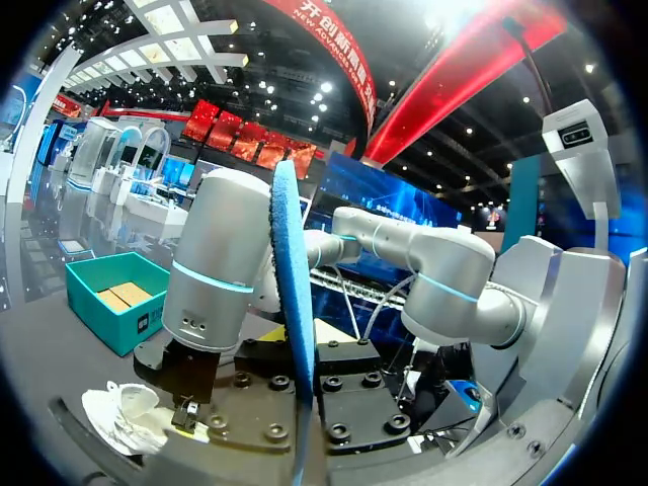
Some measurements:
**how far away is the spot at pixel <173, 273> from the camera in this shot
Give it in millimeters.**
It's about 181 millimeters away.

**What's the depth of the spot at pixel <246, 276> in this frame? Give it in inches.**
It's 8.0 inches away.

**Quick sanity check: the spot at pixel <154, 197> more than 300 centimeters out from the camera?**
yes

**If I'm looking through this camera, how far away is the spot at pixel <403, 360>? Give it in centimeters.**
That's 224.4 centimeters.

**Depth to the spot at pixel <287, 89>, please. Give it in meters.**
It's about 4.737 meters away.

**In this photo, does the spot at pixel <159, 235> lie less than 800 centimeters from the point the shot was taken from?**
yes

